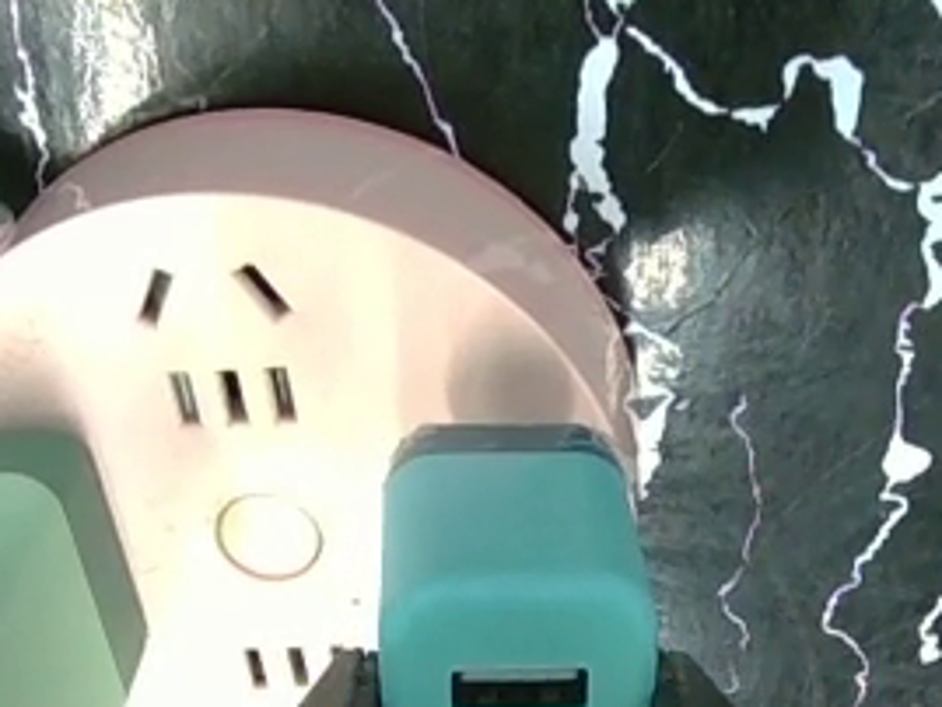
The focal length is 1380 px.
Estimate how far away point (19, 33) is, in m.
0.18
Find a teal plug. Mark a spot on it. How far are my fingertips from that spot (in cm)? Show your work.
Where the fingertips would meet: at (519, 687), depth ≈ 14.9 cm
Teal plug: at (516, 607), depth ≈ 12.5 cm
Forward = object depth - fingertip depth = 12.5 - 14.9 = -2.4 cm
Right of the fingertips ≈ 0.0 cm
Down from the fingertips ≈ -1.0 cm
Total distance = √(forward² + right² + down²) = √((-2.4)² + 0.0² + (-1.0)²) = 2.6 cm
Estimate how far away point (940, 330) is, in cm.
19.5
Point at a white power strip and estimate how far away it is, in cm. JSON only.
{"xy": [253, 299], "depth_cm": 16.6}
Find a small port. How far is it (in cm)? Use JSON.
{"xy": [478, 687], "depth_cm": 12.8}
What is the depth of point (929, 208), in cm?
18.5
